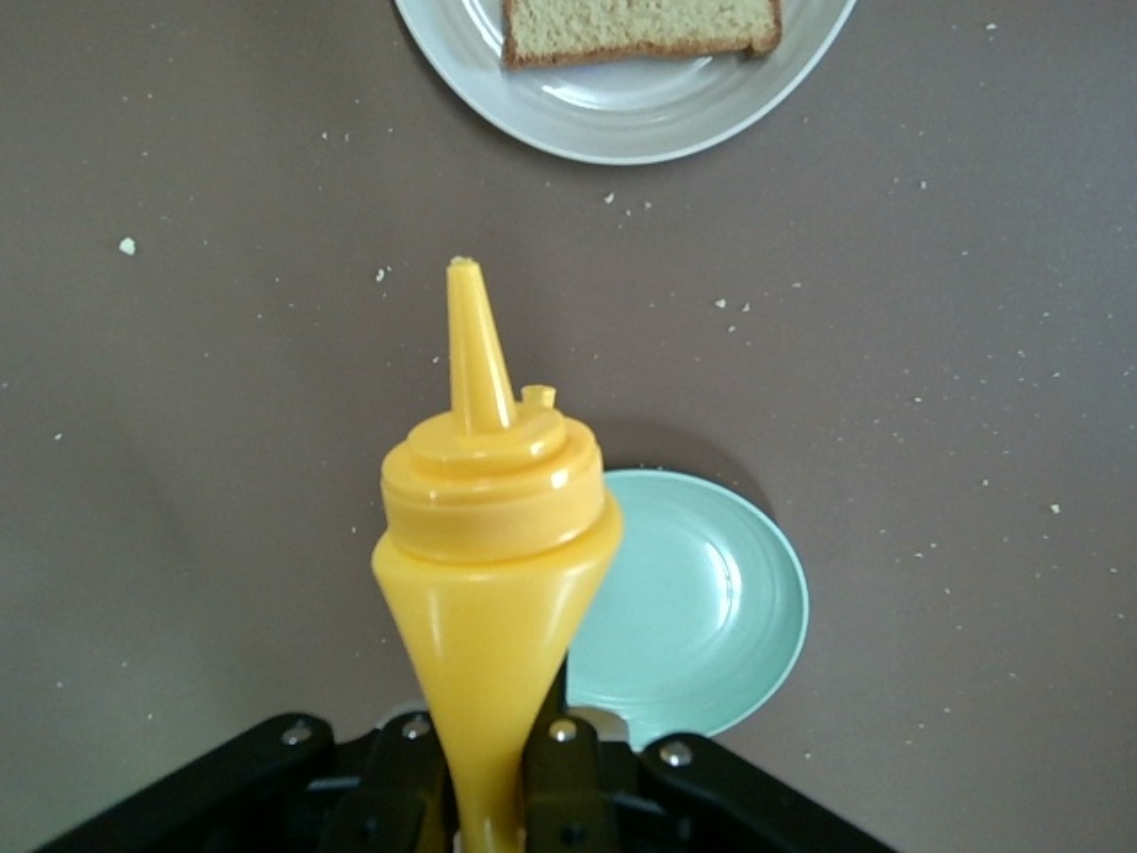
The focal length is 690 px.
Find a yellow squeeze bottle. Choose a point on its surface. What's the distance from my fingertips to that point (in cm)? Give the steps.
Where the fingertips would meet: pixel (527, 679), depth ≈ 16.4 cm
Yellow squeeze bottle: pixel (491, 558), depth ≈ 10.9 cm
Forward = object depth - fingertip depth = 10.9 - 16.4 = -5.5 cm
Right of the fingertips ≈ -0.2 cm
Down from the fingertips ≈ -3.9 cm
Straight-line distance = √(forward² + right² + down²) = √((-5.5)² + (-0.2)² + (-3.9)²) = 6.7 cm
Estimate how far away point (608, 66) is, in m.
0.301
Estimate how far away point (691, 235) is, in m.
0.335
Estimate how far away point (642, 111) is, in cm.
30.6
